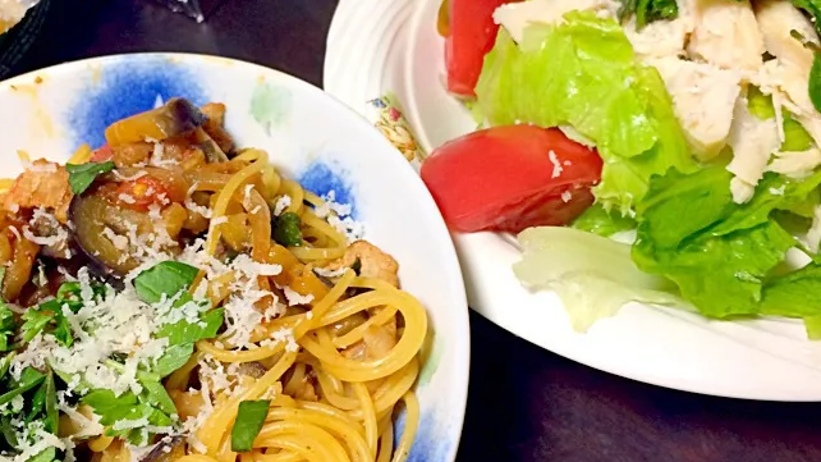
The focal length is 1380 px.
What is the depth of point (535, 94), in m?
0.420
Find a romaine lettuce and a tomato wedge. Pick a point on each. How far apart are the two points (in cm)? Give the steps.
Romaine lettuce: pixel (588, 100), depth: about 41.5 cm
Tomato wedge: pixel (512, 178), depth: about 39.3 cm
Gap in the image plane: about 3.4 cm
Depth gap = 41.5 - 39.3 = 2.2 cm
Straight-line distance = sqrt(gap in the image plane^2 + depth gap^2) = sqrt(3.4^2 + 2.2^2) = 4.0 cm
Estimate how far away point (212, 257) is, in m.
0.372
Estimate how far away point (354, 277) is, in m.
0.377
